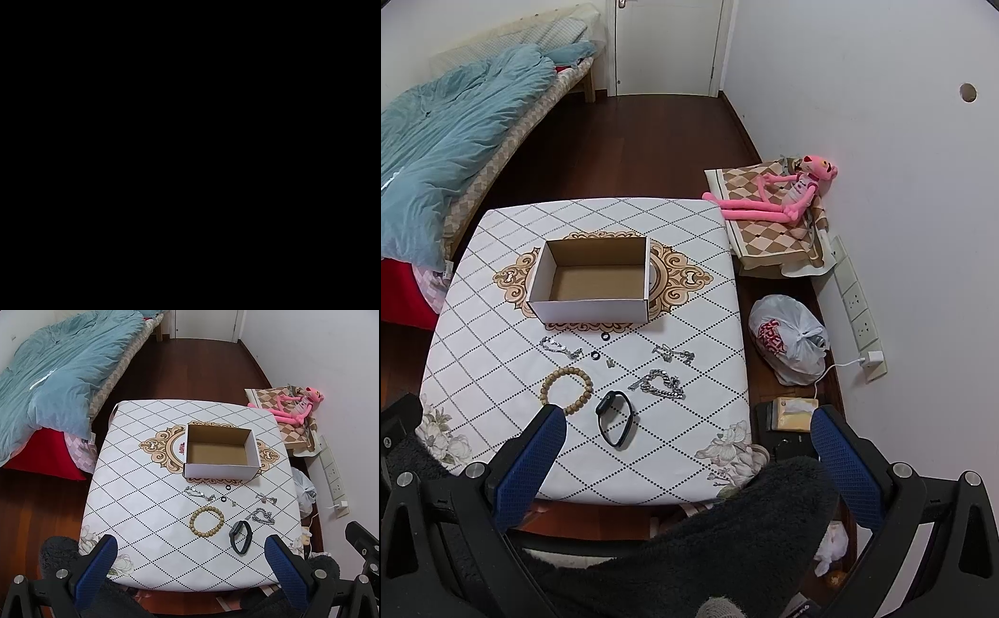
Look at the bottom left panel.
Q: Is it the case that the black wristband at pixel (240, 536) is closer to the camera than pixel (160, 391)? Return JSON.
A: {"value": true}
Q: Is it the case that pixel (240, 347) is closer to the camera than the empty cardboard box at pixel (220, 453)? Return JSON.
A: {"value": false}
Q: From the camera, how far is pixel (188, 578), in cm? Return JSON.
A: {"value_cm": 32.5}
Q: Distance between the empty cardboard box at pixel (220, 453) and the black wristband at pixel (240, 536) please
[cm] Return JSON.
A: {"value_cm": 22.9}
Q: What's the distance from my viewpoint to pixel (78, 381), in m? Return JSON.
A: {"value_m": 0.487}
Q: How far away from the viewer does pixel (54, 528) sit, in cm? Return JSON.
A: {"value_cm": 73.4}
